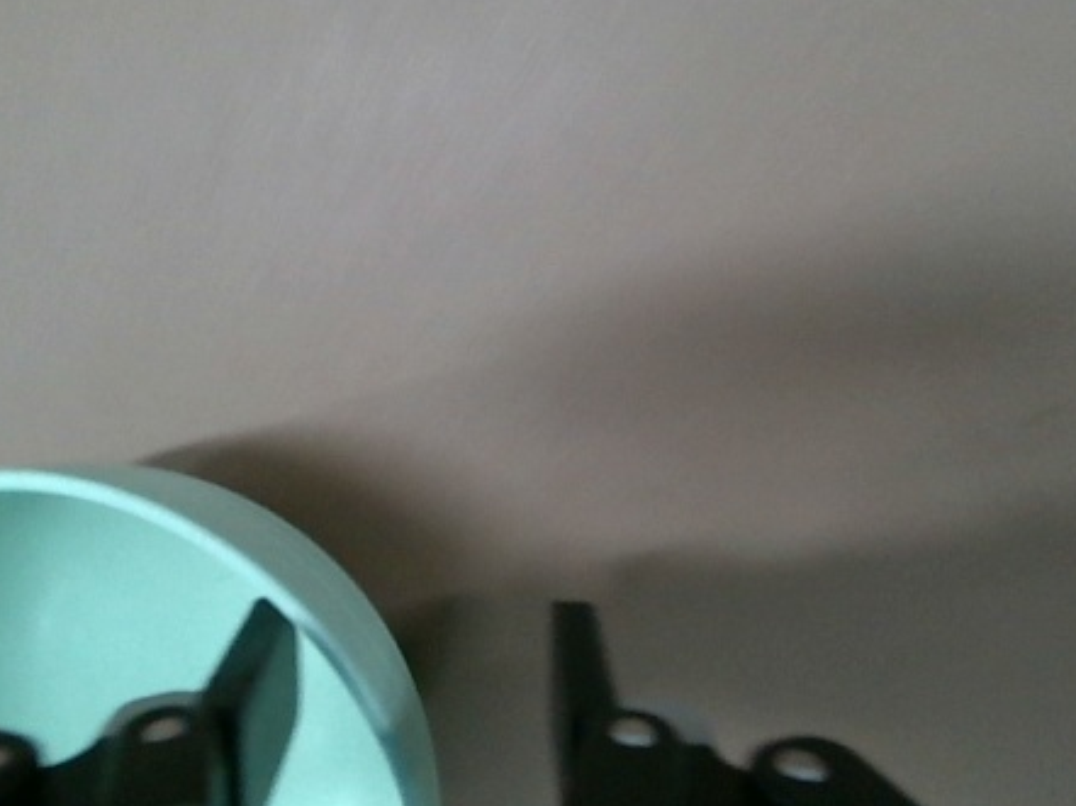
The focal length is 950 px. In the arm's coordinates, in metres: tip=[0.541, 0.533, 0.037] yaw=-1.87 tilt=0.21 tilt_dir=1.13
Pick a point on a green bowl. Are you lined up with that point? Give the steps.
Green bowl: at (23, 600)
Going straight down, the gripper lands at: (428, 653)
Offset right in the image: about -0.090 m
Offset up in the image: about -0.003 m
Image right, in the arm's axes = (cos(yaw), sin(yaw)) = (cos(-1.87), sin(-1.87)) = (-0.295, -0.956)
Image up, in the arm's axes = (-sin(yaw), cos(yaw)) = (0.956, -0.295)
Move = offset right * image right + offset up * image up = -0.090 * (-0.295, -0.956) + (-0.003) * (0.956, -0.295) = (0.024, 0.087) m
Target = tip + move = (0.541, 0.533) + (0.024, 0.087) = (0.565, 0.620) m
Length of the move = sqrt(0.024^2 + 0.087^2) = 0.090 m
Lined up (within 0.02 m)? 0.090 >= 0.02, so no
